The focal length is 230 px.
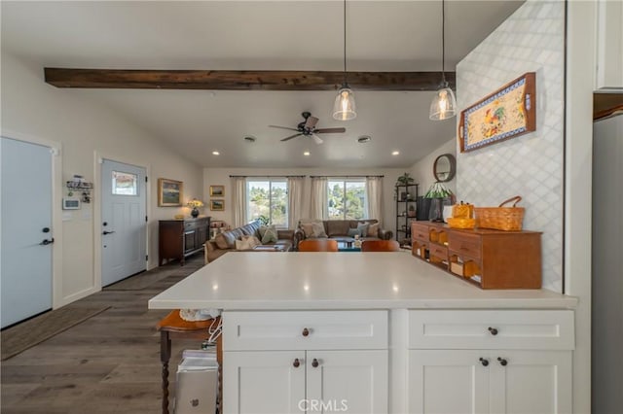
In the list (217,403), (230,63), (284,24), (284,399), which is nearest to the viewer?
(284,399)

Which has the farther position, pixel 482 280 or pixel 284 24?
pixel 284 24

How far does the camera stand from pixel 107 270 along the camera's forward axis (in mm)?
3670

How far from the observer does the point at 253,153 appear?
230 inches

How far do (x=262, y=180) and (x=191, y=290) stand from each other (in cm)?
632

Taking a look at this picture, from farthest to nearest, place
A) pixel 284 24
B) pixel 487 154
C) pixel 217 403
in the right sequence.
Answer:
pixel 284 24 > pixel 487 154 > pixel 217 403

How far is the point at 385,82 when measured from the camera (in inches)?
116

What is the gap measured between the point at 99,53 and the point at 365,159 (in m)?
5.37

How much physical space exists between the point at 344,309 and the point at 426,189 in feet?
19.6

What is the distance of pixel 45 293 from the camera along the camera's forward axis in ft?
8.96

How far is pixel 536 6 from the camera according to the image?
110cm

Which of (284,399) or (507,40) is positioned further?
(507,40)

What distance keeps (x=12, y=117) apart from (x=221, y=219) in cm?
485

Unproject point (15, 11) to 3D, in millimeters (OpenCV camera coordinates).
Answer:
(-2526, -1671, 1959)

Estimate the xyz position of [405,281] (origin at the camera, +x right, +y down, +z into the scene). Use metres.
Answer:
(0.48, 0.38, 1.17)

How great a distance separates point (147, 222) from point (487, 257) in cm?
541

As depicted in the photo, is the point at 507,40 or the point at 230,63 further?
the point at 230,63

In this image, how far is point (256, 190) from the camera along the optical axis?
23.7 ft

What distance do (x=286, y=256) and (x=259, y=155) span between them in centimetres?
470

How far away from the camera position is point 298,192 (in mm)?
6996

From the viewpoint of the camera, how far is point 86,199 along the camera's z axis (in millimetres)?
3285

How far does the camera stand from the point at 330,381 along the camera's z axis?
3.18 feet

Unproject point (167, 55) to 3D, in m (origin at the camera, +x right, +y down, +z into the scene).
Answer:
(-1.62, -1.71, 2.59)
